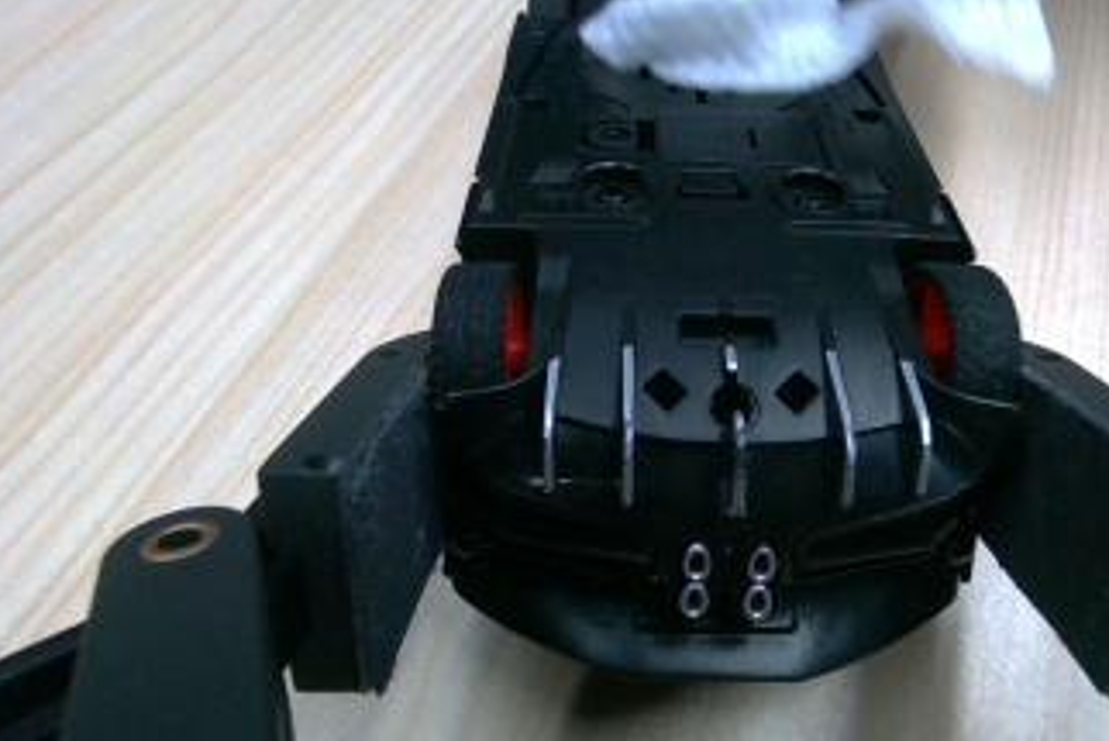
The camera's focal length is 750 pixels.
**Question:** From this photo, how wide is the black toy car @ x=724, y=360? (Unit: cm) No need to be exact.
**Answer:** 6 cm.

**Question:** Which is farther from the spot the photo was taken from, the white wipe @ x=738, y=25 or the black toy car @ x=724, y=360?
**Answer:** The white wipe.

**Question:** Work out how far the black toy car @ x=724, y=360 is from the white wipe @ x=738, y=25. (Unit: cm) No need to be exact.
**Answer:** 6 cm.

